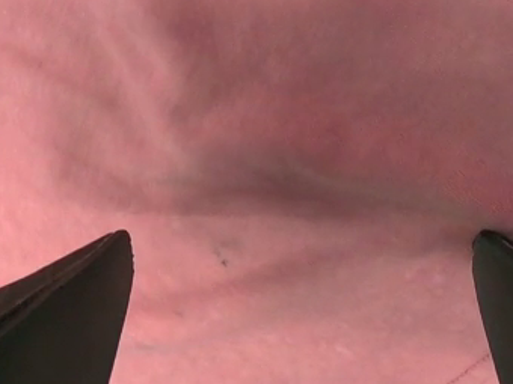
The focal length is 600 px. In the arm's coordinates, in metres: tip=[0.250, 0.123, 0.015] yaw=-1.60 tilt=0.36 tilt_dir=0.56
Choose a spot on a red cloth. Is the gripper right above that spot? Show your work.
Red cloth: pixel (297, 42)
Where the gripper would land: (310, 219)
Error right in the picture ≈ -0.002 m
Error up in the picture ≈ 0.050 m
Picture right, in the arm's axes = (cos(yaw), sin(yaw)) = (cos(-1.60), sin(-1.60)) = (-0.029, -1.000)
Picture up, in the arm's axes = (-sin(yaw), cos(yaw)) = (1.000, -0.029)
Move = error right * picture right + error up * picture up = -0.002 * (-0.029, -1.000) + 0.050 * (1.000, -0.029) = (0.050, 0.001) m
New position = tip + move = (0.250, 0.123) + (0.050, 0.001) = (0.300, 0.124) m
Distance to move = sqrt(0.050^2 + 0.001^2) = 0.050 m
Lined up (within 0.02 m)? 0.050 >= 0.02, so no
